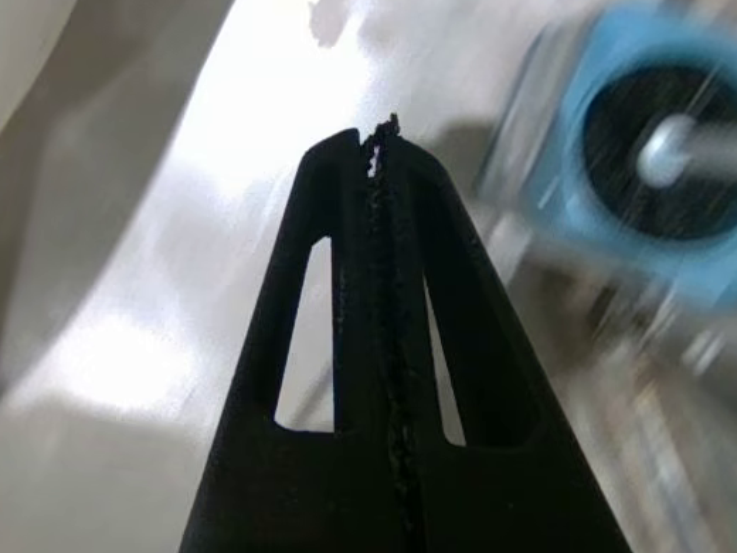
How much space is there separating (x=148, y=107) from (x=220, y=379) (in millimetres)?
168

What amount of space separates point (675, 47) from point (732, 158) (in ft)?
0.158

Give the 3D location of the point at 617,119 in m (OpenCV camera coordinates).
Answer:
(0.097, -0.062, 0.365)

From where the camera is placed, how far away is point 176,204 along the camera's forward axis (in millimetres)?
529

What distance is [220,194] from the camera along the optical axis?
529mm

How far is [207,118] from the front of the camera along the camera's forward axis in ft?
1.709

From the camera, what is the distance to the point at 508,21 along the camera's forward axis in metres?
0.518

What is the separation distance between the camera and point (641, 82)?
0.365 metres

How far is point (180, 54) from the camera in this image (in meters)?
0.514

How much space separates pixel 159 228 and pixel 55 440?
0.151 m

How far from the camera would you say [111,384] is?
1.803ft

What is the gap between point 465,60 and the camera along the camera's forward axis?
1.709 ft

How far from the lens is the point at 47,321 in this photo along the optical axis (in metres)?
0.543

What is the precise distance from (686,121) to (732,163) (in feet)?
0.077

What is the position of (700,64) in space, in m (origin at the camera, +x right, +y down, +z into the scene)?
(0.129, -0.084, 0.365)

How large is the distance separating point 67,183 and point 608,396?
335 millimetres

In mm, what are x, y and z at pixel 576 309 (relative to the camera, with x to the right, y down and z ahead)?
(115, 17, 529)

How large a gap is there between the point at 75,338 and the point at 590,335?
11.89 inches
